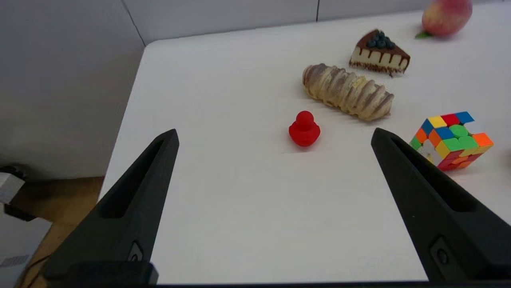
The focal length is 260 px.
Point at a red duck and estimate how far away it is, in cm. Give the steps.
Location: (304, 129)
Endpoints: (296, 144), (313, 117)
Span in the image = sqrt((313 - 296)^2 + (144 - 117)^2) = 32 px
Physical span ≈ 4.7 cm
Distance = focal length * physical span / span in the image = 260 * 4.7 / 32 = 38.2 cm
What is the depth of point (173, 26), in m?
0.56
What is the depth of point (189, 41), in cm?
57.6
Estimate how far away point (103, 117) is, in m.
0.78
